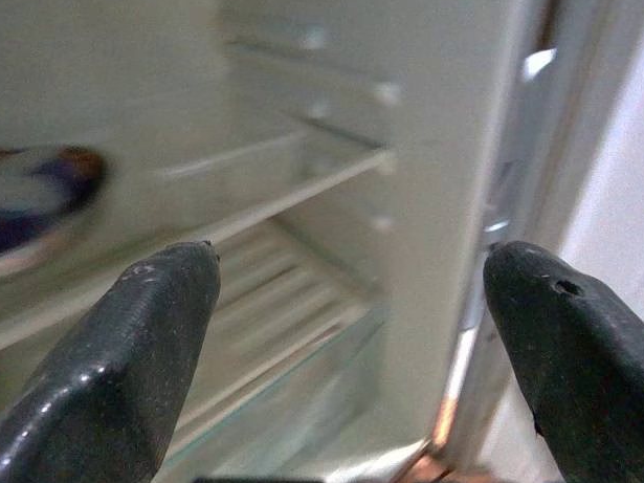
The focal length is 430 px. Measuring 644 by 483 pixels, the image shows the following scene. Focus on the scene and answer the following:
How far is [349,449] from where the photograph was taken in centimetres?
55.8

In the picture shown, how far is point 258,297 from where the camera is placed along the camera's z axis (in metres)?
0.44

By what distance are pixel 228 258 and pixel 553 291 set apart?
425 mm

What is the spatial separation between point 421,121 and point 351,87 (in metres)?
0.07

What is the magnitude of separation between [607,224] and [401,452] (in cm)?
43.1

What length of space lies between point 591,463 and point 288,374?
38.4 centimetres

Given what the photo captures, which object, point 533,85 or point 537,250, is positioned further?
point 533,85

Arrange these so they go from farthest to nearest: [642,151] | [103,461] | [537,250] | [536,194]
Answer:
[536,194] → [642,151] → [537,250] → [103,461]

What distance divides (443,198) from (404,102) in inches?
3.15

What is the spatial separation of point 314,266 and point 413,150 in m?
0.19

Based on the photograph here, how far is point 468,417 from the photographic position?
0.48 metres

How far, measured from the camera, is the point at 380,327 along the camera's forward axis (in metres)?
0.49

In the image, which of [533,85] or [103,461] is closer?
[103,461]

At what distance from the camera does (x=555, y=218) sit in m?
0.29

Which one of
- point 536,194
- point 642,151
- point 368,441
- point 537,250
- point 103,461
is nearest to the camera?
point 103,461

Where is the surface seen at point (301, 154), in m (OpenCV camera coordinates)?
(-0.021, -0.087, 0.427)

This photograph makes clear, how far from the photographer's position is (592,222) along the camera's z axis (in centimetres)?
26.3

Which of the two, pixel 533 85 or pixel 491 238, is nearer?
pixel 533 85

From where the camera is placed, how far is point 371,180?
0.38 meters

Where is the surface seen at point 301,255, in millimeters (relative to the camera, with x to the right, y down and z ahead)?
(-24, 15, 480)

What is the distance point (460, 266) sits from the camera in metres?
0.36

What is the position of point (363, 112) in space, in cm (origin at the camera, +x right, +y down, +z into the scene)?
(3.4, -10.5, 34.6)

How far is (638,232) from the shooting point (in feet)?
0.77
